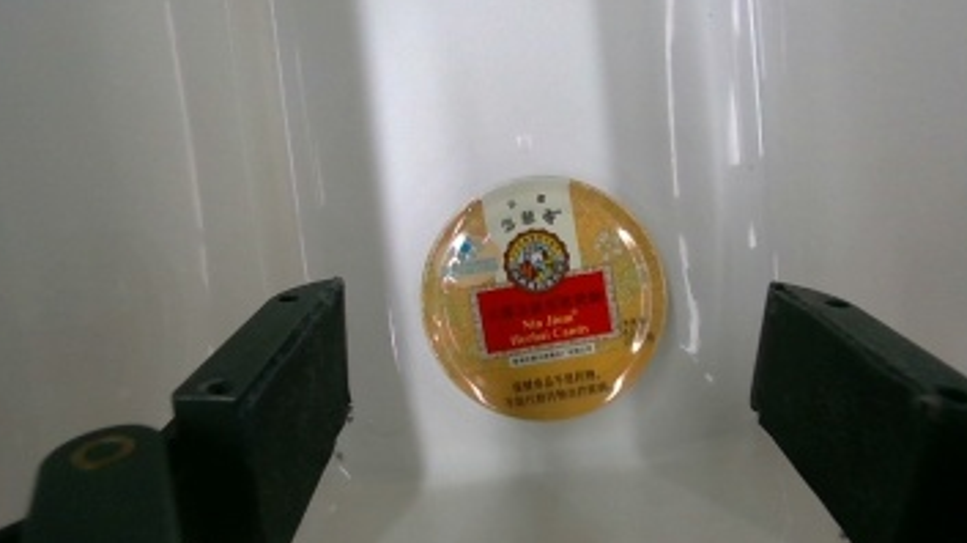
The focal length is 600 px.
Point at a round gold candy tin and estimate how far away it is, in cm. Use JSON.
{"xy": [543, 289], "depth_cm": 17.1}
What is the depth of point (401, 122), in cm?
19.4
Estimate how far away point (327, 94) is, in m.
0.19
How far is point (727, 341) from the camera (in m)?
0.20
